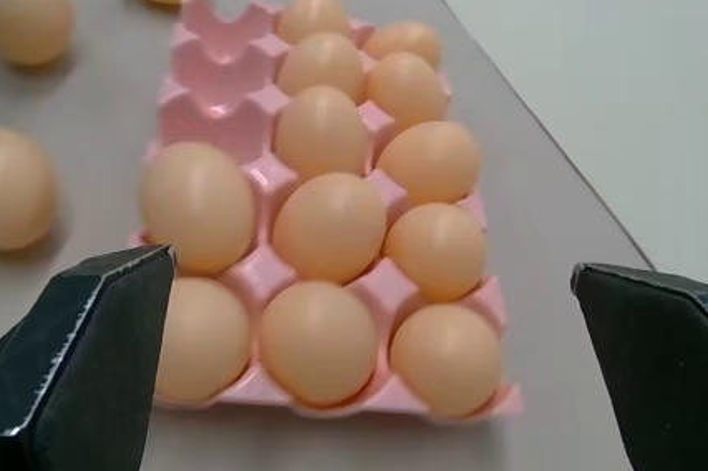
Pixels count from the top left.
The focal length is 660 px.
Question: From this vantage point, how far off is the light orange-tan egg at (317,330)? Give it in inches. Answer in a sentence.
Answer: The estimated depth of the light orange-tan egg at (317,330) from the camera is 8.0 in.

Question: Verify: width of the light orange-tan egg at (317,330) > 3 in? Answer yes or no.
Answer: No

